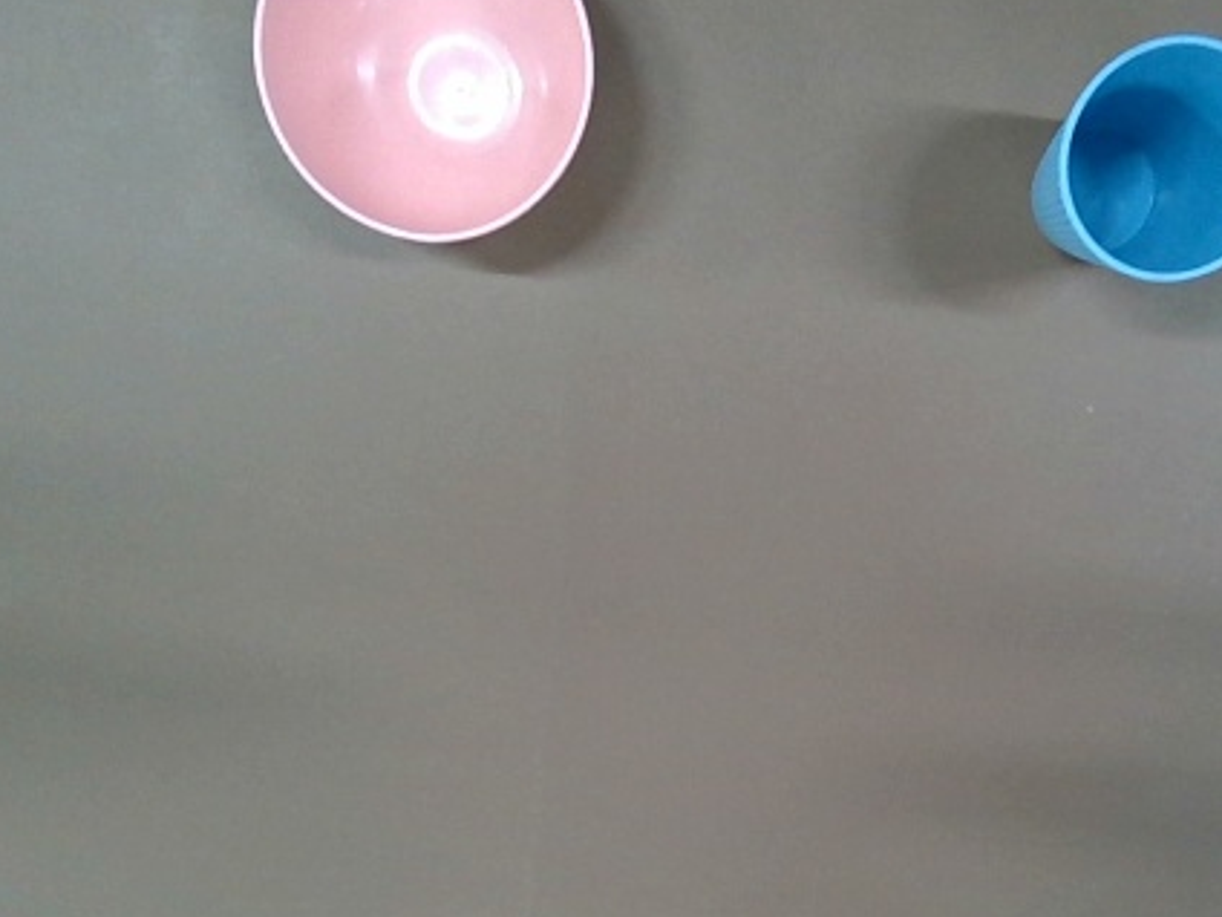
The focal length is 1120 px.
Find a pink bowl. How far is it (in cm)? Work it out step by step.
Position in the image: (425, 59)
Opposite edges: (257, 77), (592, 77)
Apparent span = 592 - 257 = 335 px
True span ≈ 13.3 cm
Depth = focal length · true span / apparent span = 1120 · 13.3 / 335 = 44.5 cm
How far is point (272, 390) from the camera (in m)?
0.526
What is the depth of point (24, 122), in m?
0.497
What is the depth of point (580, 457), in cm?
53.2
